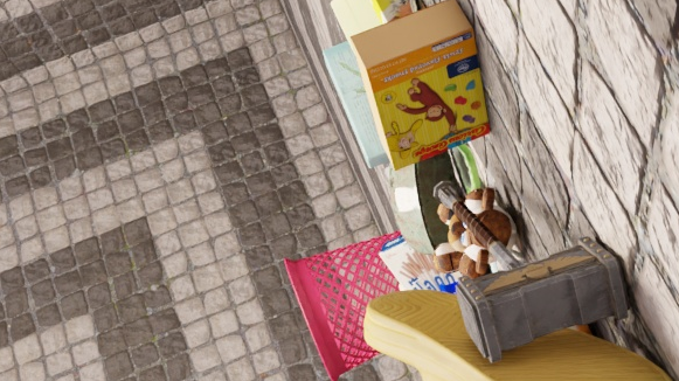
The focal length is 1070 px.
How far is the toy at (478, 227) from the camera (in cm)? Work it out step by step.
Edge pixels: (435, 184), (510, 271)
Real size ≈ 10.5 cm
Size in pixels = √((510 − 435)² + (271 − 184)²) = 115 px
Distance = focal length × real size / size in pixels = 1070 × 10.5 / 115 = 97.7 cm
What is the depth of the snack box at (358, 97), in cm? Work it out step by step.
Edge pixels: (335, 44), (375, 166)
Real size ≈ 17.6 cm
Size in pixels = √((375 − 335)² + (166 − 44)²) = 128 px
Distance = focal length × real size / size in pixels = 1070 × 17.6 / 128 = 147.1 cm
